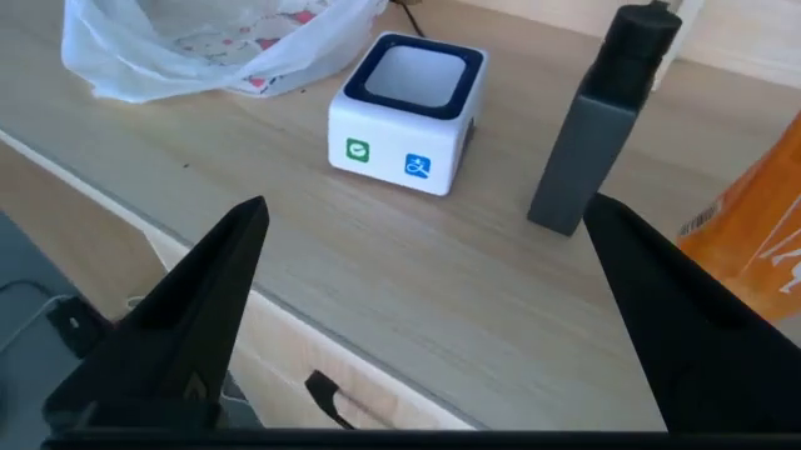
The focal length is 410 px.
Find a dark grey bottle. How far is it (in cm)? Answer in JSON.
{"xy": [601, 125], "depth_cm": 21.5}
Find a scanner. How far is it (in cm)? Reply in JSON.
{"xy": [407, 115], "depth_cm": 27.0}
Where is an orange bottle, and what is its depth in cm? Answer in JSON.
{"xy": [757, 238], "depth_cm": 19.6}
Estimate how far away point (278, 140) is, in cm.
34.6
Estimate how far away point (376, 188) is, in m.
0.31
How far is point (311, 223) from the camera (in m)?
0.29
